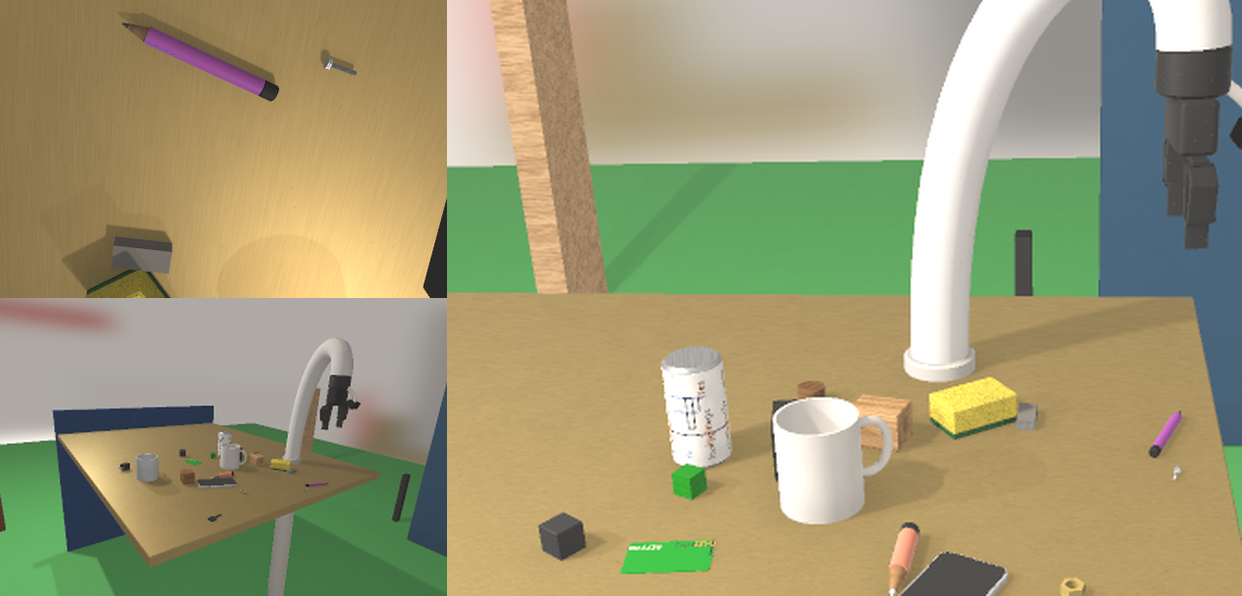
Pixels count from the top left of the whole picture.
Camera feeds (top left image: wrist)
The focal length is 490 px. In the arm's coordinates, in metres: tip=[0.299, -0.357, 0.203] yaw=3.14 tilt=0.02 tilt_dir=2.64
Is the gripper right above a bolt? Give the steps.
Bolt: at (330, 65)
Spot straight below the gripper: (176, 34)
Gap right in the image ≈ 0.098 m
Gap up in the image ≈ -0.016 m
Image right, in the arm's axes = (cos(yaw), sin(yaw)) = (cos(3.14), sin(3.14)) = (-1.000, 0.002)
Image up, in the arm's axes = (-sin(yaw), cos(yaw)) = (-0.002, -1.000)
Move = gap right × image right + gap up × image up = 0.098 × (-1.000, 0.002) + (-0.016) × (-0.002, -1.000) = (-0.098, 0.016) m
Target = tip + move = (0.299, -0.357) + (-0.098, 0.016) = (0.201, -0.341) m
Distance to move = √((-0.098)² + 0.016²) = 0.099 m
Lined up (within 0.02 m)? 0.099 ≥ 0.02, so no
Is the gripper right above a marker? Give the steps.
Marker: at (205, 62)
Spot straight below the gripper: (176, 34)
Gap right in the image ≈ 0.018 m
Gap up in the image ≈ -0.014 m
Image right, in the arm's axes = (cos(yaw), sin(yaw)) = (cos(3.14), sin(3.14)) = (-1.000, 0.002)
Image up, in the arm's axes = (-sin(yaw), cos(yaw)) = (-0.002, -1.000)
Move = gap right × image right + gap up × image up = 0.018 × (-1.000, 0.002) + (-0.014) × (-0.002, -1.000) = (-0.018, 0.014) m
Target = tip + move = (0.299, -0.357) + (-0.018, 0.014) = (0.281, -0.343) m
Distance to move = √((-0.018)² + 0.014²) = 0.023 m
Lined up (within 0.02 m)? 0.023 ≥ 0.02, so no
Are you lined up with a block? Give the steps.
Block: at (142, 255)
Spot straight below the gripper: (176, 34)
Gap right in the image ≈ -0.026 m
Gap up in the image ≈ -0.161 m
Image right, in the arm's axes = (cos(yaw), sin(yaw)) = (cos(3.14), sin(3.14)) = (-1.000, 0.002)
Image up, in the arm's axes = (-sin(yaw), cos(yaw)) = (-0.002, -1.000)
Move = gap right × image right + gap up × image up = -0.026 × (-1.000, 0.002) + (-0.161) × (-0.002, -1.000) = (0.026, 0.161) m
Target = tip + move = (0.299, -0.357) + (0.026, 0.161) = (0.325, -0.196) m
Distance to move = √(0.026² + 0.161²) = 0.163 m
Lined up (within 0.02 m)? 0.163 ≥ 0.02, so no
